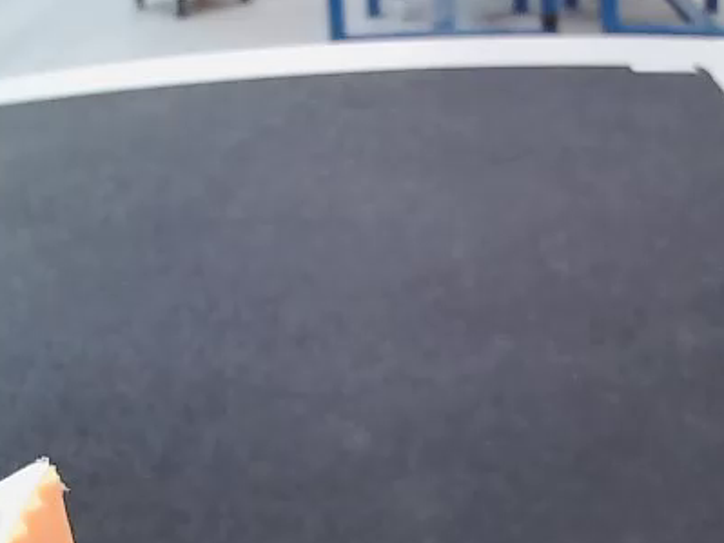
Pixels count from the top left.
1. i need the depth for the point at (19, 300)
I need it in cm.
Its depth is about 58.8 cm.
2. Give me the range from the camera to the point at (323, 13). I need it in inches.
It's roughly 169.5 in from the lens.
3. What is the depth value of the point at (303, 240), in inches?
24.8 in or so.
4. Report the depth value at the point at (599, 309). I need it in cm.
It's 52.8 cm away.
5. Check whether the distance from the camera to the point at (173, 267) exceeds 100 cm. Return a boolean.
False
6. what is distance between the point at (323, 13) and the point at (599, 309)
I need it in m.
About 3.967 m, straight-line.
